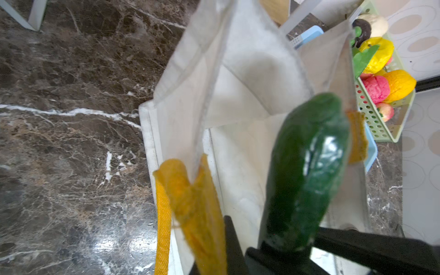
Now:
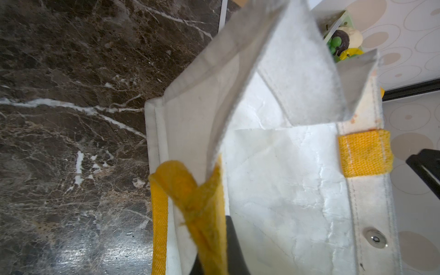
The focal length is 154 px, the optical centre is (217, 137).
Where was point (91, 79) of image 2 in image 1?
[116, 89]
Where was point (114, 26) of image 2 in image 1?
[133, 41]
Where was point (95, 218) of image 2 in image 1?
[122, 209]
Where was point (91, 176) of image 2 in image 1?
[118, 173]
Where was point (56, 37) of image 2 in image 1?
[88, 56]
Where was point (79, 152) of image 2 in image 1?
[108, 152]
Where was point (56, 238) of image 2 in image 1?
[92, 224]
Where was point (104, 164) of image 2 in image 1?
[128, 163]
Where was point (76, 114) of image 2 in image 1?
[105, 120]
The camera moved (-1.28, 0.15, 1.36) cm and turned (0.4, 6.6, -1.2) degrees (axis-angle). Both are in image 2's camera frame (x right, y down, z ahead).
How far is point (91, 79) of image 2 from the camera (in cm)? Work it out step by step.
Same point in image 1: (116, 89)
Lens distortion: small
With the camera's turn undone = (116, 89) rotated by (-0.4, -6.6, 1.2) degrees = (90, 83)
Disparity in y = 83 − 79 = 4 px, too small to triangulate
Estimated depth ≈ 20.7 cm
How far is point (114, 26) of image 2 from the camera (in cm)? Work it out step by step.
Same point in image 1: (133, 41)
Lens distortion: small, but non-square pixels can throw off triangulation
Estimated depth ≈ 22.4 cm
